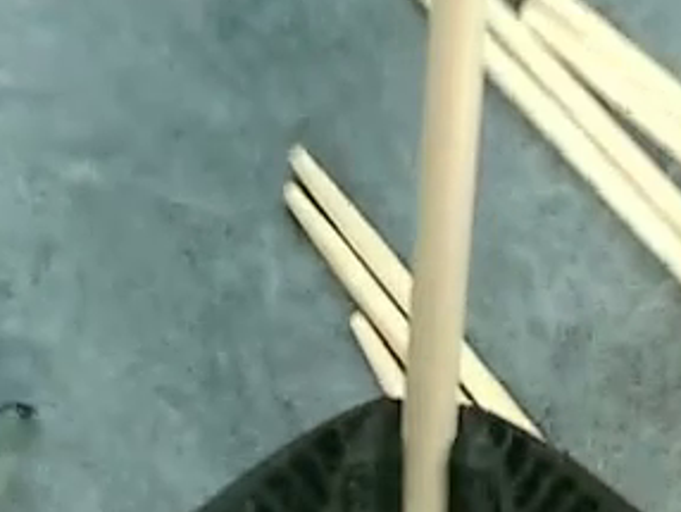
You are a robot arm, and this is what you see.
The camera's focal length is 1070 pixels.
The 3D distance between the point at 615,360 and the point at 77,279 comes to 11.2 centimeters.
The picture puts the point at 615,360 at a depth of 20.5 centimeters.
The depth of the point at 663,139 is 20.4 centimeters.
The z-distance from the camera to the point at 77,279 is 23.3 centimeters.
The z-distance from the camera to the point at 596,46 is 20.9 centimeters.
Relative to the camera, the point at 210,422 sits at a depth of 22.3 centimeters.
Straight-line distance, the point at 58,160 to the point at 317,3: 6.4 centimeters.
